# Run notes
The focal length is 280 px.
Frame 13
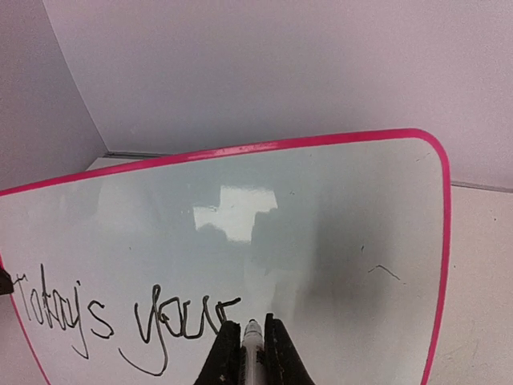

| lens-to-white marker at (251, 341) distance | 7.7 centimeters |
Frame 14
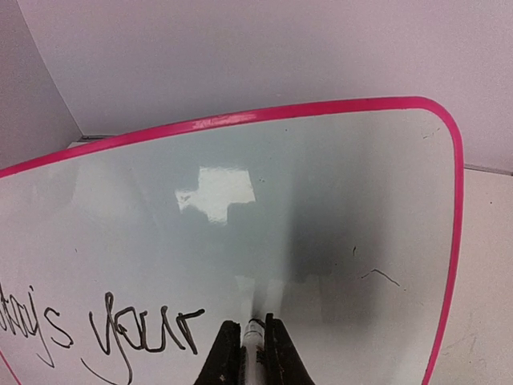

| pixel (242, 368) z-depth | 6.4 centimeters |
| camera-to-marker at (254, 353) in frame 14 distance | 7.1 centimeters |
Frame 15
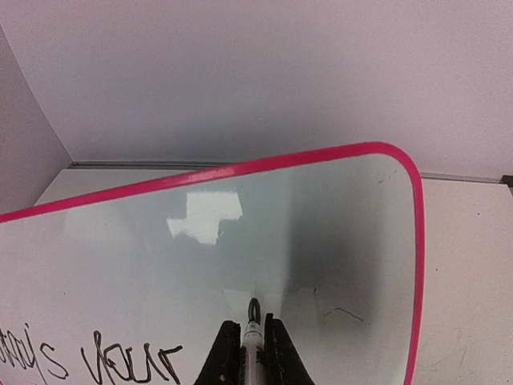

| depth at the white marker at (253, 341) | 7.7 centimeters |
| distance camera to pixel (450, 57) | 30.3 centimeters |
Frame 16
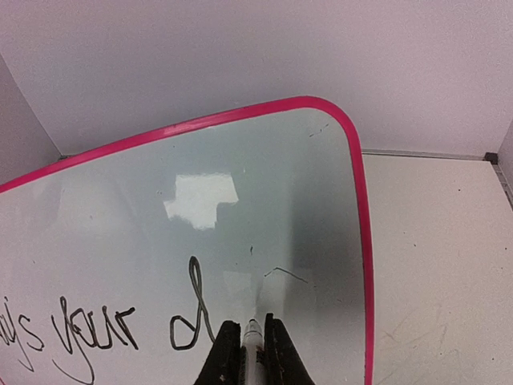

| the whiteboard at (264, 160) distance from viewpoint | 12.9 centimeters |
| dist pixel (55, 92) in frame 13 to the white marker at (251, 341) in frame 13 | 81.2 centimeters |
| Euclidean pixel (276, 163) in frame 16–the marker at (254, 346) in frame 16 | 8.2 centimeters |
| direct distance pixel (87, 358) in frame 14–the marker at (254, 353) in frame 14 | 17.3 centimeters |
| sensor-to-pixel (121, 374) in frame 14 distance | 15.6 centimeters |
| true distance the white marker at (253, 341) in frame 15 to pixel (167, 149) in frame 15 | 57.7 centimeters |
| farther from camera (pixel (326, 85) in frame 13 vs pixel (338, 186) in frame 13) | pixel (326, 85) in frame 13 |
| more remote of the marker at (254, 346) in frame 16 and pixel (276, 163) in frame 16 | pixel (276, 163) in frame 16 |
